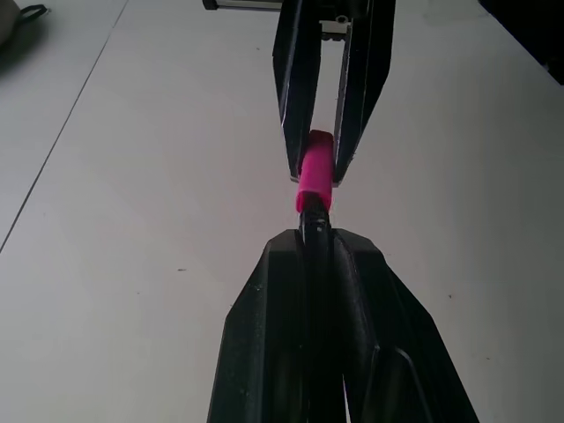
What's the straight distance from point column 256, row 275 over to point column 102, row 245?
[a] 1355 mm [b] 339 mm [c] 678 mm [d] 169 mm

[d]

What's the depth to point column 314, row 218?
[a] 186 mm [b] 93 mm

[b]

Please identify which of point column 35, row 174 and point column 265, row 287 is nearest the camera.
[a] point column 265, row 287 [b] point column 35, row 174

[a]

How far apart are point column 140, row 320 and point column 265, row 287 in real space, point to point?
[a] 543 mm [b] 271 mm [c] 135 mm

[c]

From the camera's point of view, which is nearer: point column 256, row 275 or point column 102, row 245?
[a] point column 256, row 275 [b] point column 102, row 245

[a]

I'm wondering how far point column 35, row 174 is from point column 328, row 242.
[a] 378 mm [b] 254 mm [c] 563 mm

[b]

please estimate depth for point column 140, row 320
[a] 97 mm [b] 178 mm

[b]

